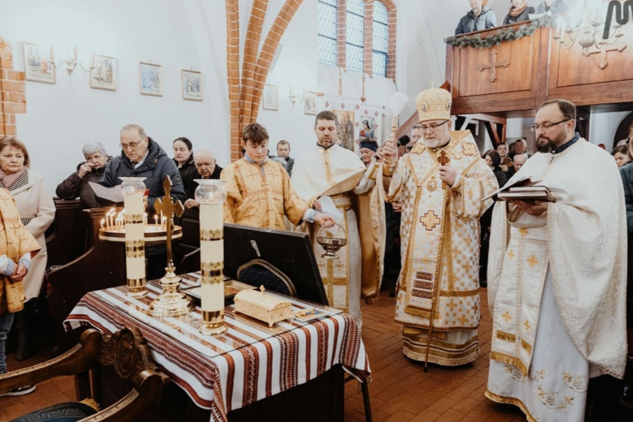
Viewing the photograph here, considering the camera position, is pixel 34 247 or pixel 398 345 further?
pixel 398 345

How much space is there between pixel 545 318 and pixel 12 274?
3.28 meters

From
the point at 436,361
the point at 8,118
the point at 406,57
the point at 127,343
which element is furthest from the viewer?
the point at 406,57

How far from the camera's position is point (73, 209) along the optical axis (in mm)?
4482

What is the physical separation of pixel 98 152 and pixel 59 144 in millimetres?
1532

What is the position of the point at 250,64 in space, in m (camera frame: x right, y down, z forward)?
(-1.16, -2.56, 8.21)

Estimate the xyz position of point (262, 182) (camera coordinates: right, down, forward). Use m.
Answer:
(-0.39, -0.21, 3.40)

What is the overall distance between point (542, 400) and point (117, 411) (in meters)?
2.34

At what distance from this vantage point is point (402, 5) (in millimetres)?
13100

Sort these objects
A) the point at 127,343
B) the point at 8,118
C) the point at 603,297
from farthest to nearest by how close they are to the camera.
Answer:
the point at 8,118, the point at 603,297, the point at 127,343

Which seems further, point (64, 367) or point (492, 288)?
point (492, 288)

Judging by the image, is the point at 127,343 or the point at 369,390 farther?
the point at 369,390

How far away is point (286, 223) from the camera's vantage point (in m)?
3.89

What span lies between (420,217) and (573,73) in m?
6.20

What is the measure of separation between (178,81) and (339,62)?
5665 millimetres

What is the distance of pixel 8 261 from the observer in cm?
292

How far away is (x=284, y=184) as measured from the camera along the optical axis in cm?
354

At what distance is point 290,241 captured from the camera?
2.09 m

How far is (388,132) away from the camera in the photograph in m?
12.6

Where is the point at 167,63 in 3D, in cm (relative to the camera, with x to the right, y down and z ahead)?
(-228, -227, 720)

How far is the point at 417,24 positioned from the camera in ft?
43.6

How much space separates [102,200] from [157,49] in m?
3.72

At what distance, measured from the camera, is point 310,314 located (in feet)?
6.67
